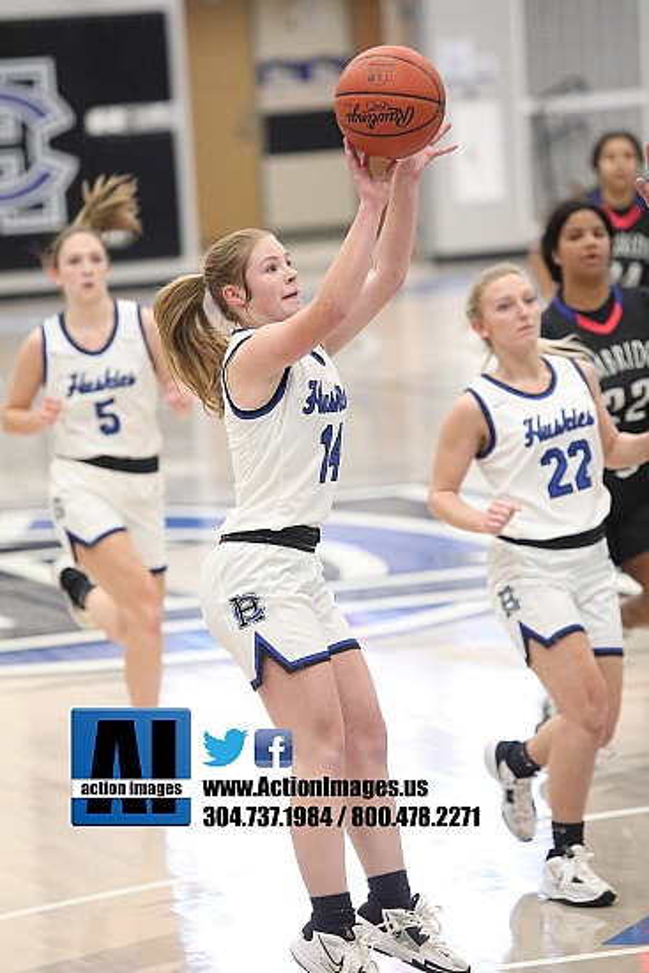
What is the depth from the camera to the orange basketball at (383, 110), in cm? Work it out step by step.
Opposite edges: (389, 45), (389, 161)
True size parallel to the image plane ≈ 28.8 cm
Size in the image = 161 - 45 = 116 px
Focal length ≈ 3820 px
Depth = focal length · true size / size in the image = 3820 · 28.8 / 116 = 948.4 cm
